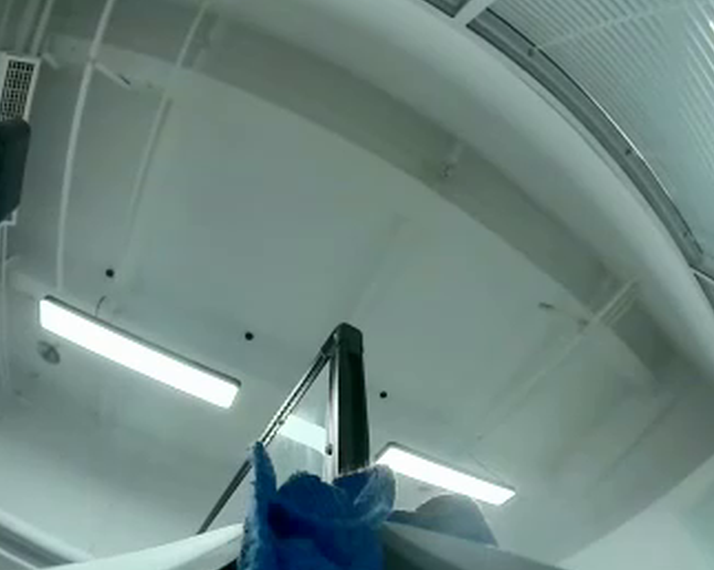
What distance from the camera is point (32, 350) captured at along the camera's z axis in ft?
6.917

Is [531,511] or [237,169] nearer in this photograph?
[237,169]

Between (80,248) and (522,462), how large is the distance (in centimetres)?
415.9

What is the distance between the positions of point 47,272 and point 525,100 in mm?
3007

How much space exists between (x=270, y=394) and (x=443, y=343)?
1328 millimetres

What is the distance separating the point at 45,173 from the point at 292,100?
68.30 inches

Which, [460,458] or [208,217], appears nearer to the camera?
[208,217]

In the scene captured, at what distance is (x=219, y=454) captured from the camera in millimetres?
2570

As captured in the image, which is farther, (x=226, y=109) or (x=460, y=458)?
(x=460, y=458)

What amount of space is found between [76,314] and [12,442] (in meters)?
1.756

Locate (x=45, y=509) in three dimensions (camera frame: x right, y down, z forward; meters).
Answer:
(-2.416, 1.614, 1.532)

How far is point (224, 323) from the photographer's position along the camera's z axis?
87.01 inches

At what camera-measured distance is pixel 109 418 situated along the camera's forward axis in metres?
2.395

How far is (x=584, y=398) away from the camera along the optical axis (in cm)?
252.4

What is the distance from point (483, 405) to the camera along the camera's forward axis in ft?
8.278

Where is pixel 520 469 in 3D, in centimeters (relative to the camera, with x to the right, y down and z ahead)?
(165.7, 171.8, 279.6)

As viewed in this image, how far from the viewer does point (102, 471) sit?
206.2cm

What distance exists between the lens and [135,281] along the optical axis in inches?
81.31

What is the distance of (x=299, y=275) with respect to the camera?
2.121 meters

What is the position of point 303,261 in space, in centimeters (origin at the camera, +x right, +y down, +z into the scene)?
(-32.8, -15.0, 209.2)

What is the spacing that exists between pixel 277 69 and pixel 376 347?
181.6cm
